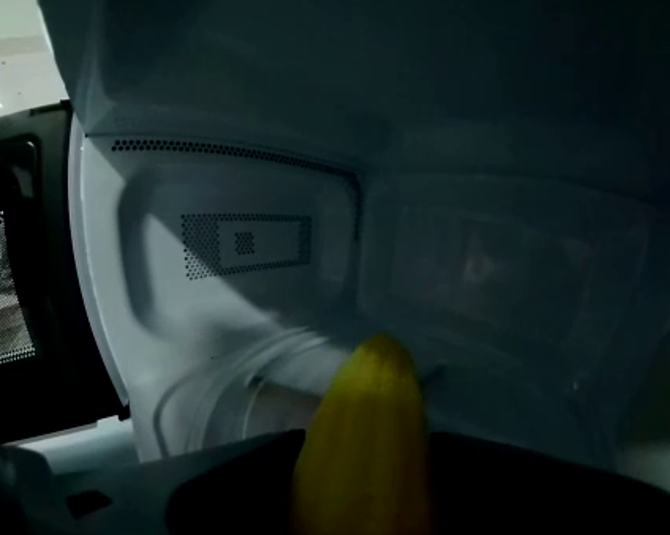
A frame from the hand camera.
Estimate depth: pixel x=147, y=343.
~16.1 cm.
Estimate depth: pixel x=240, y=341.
~21.9 cm.
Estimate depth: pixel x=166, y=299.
~17.7 cm.
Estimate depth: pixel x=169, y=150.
~16.0 cm.
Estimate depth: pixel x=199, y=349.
~19.4 cm.
